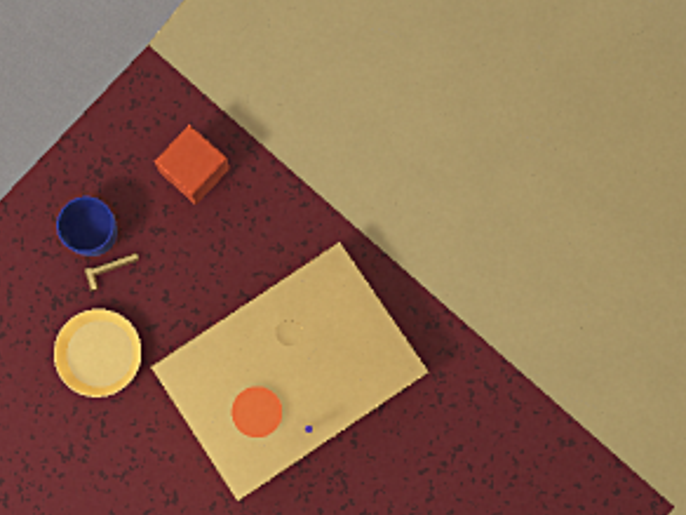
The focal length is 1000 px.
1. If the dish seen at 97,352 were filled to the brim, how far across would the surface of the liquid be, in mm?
74 mm
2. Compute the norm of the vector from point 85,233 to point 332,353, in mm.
242 mm
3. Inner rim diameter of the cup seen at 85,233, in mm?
46 mm
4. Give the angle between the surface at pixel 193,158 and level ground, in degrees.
0°
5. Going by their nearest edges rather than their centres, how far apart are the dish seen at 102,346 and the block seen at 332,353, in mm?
12 mm
